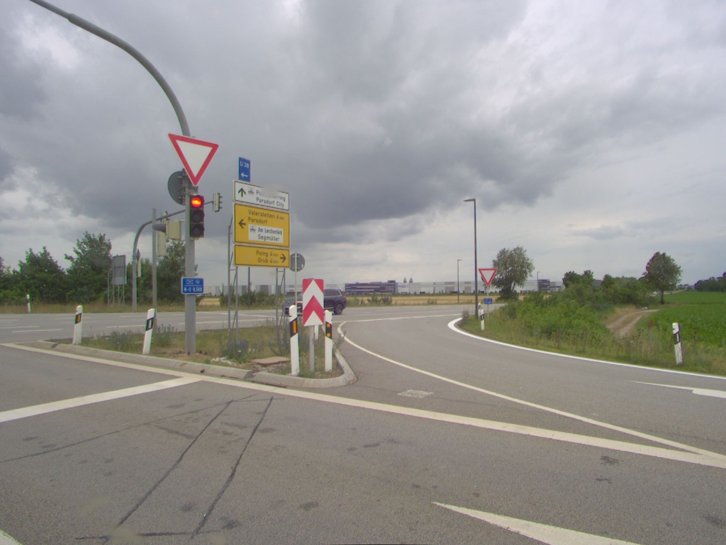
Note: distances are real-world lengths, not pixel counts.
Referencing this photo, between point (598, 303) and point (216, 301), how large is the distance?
49482 mm

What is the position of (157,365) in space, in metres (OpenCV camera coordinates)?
(-3.96, 1.72, 8.72)

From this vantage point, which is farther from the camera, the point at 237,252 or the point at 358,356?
the point at 237,252

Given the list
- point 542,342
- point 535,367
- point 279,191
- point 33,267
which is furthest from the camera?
point 33,267

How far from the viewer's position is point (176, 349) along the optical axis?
10260mm

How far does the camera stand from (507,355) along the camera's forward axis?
451 inches

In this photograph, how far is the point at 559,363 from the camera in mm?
10309

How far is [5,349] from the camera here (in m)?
10.9

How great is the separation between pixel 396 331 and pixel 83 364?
1204 centimetres

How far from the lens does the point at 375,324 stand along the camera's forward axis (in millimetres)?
22626

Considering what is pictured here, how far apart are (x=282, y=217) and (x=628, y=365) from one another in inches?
399

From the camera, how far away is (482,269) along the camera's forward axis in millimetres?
26000

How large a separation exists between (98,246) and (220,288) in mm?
11656

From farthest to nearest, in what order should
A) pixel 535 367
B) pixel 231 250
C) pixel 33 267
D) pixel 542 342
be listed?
pixel 33 267
pixel 542 342
pixel 231 250
pixel 535 367

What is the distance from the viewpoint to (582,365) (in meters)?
9.89

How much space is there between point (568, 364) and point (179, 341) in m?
9.83

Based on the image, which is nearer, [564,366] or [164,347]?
[564,366]

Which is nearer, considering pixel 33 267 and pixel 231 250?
pixel 231 250

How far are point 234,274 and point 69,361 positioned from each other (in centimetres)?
438

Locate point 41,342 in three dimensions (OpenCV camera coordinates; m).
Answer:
(-8.41, 1.77, 11.94)

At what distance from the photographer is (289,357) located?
28.4 feet

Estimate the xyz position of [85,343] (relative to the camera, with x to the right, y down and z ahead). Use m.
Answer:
(-7.61, 1.88, 12.50)

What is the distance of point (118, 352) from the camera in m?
9.78
